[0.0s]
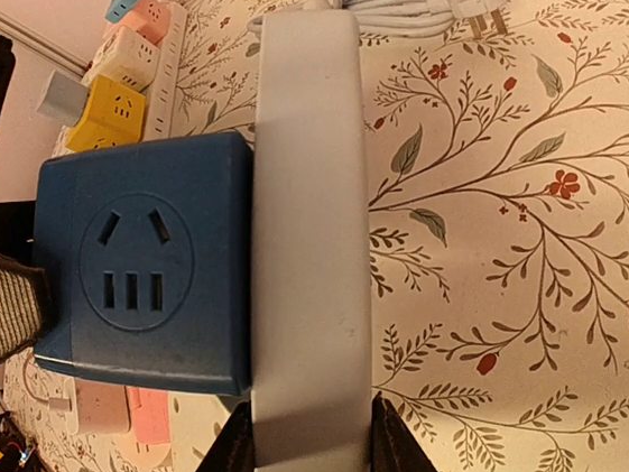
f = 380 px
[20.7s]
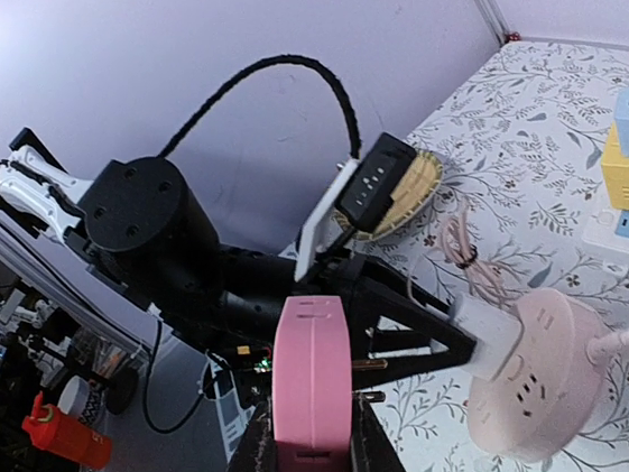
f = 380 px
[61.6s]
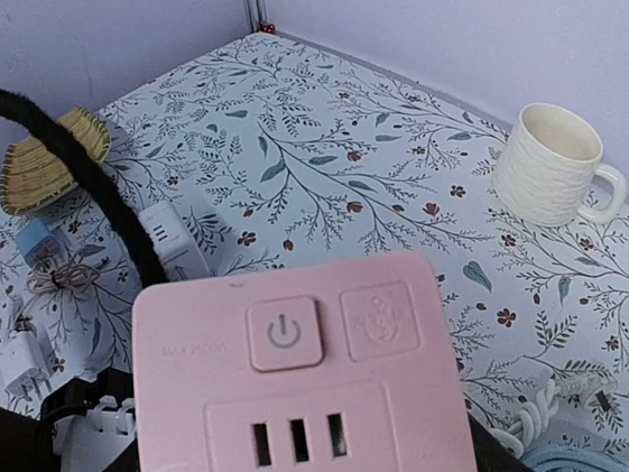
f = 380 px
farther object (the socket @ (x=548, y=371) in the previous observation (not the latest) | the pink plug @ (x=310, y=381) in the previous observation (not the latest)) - The socket
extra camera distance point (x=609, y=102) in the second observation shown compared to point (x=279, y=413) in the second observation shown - 31.5 cm
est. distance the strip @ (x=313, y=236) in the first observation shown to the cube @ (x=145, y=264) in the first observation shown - 3.7 cm
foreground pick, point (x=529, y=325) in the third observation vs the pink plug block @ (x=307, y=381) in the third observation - The pink plug block @ (x=307, y=381) in the third observation
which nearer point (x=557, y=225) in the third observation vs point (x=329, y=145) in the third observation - Point (x=557, y=225) in the third observation
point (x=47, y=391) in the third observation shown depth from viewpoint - 25.3 cm
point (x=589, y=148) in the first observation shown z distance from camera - 15.5 cm
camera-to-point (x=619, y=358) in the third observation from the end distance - 12.5 cm
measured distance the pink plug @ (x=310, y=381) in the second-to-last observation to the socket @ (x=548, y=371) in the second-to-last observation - 14.6 cm
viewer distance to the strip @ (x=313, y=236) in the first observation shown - 8.3 cm
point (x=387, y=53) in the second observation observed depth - 64.8 cm
